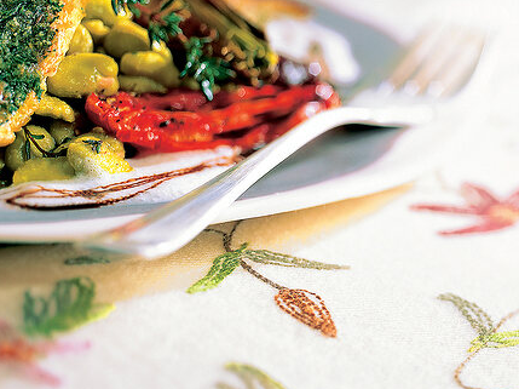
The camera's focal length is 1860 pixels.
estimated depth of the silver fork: 72.3 centimetres
